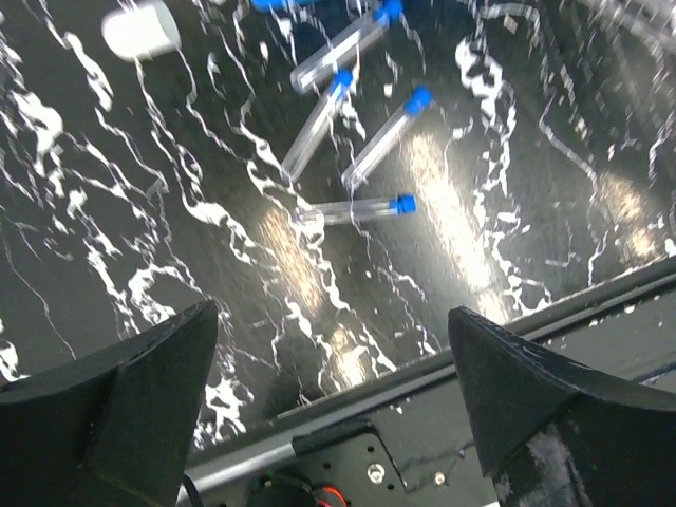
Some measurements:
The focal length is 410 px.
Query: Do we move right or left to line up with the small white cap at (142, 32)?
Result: left
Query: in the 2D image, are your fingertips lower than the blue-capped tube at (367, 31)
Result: yes
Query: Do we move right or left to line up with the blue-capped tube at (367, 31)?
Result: right
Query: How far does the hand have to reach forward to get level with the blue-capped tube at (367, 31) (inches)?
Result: 8.5 inches
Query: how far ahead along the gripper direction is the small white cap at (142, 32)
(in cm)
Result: 19.7 centimeters
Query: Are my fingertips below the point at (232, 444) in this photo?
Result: no
